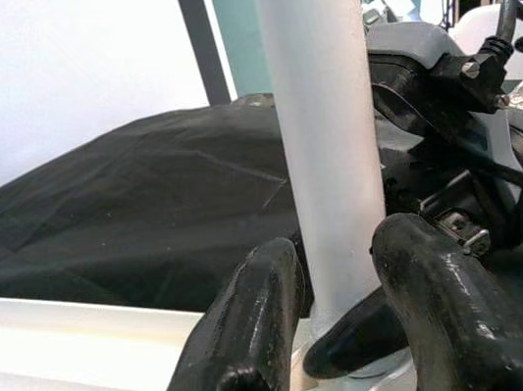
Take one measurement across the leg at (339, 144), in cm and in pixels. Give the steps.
True span ≈ 3.3 cm
Endpoints: (285, 150), (376, 140)
Span in pixels = √((376 − 285)² + (150 − 140)²) = 92 px
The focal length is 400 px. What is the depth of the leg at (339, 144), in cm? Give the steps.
Depth = focal length × true span / span in pixels = 400 × 3.3 / 92 = 14.3 cm
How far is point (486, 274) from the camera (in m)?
0.069
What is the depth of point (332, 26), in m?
0.119
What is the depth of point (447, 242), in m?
0.078
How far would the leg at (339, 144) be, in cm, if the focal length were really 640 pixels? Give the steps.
Depth = focal length × true span / span in pixels = 640 × 3.3 / 92 = 23.0 cm
